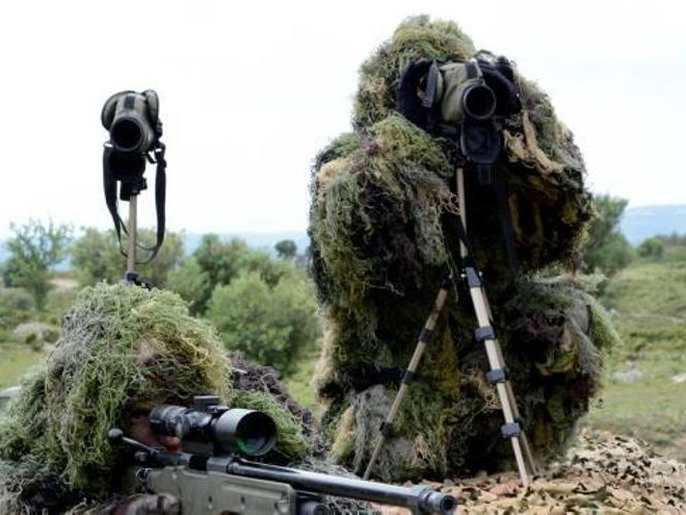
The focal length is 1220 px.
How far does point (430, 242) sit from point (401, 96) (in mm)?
1039

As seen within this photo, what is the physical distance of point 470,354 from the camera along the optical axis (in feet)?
27.4

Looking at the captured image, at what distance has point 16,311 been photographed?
3076cm

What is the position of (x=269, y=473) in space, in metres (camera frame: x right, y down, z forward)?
(-0.24, 0.70, 3.97)

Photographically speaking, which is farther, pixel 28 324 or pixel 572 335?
pixel 28 324

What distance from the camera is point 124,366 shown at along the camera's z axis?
4.71 m

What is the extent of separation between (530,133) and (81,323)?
155 inches

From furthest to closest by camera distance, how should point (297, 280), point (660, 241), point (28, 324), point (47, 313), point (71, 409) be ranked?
point (660, 241) → point (47, 313) → point (28, 324) → point (297, 280) → point (71, 409)

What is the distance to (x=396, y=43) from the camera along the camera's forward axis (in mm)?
8593

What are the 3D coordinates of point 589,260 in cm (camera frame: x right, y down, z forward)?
(648, 8, 3213)

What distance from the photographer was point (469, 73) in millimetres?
7634

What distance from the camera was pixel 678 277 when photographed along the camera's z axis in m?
38.3

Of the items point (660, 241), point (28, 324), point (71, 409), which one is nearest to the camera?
point (71, 409)

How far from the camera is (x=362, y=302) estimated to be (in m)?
8.26

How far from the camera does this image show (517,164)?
8.05m

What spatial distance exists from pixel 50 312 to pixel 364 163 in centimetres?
2616

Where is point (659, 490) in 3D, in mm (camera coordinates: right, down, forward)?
(2210, 1626, 8539)

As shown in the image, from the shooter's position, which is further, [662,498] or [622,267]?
[622,267]

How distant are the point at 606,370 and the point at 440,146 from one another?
209 cm

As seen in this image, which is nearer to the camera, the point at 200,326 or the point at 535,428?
the point at 200,326

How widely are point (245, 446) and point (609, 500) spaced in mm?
3807

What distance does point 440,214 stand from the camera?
7.85 meters

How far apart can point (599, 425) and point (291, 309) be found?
5130 mm
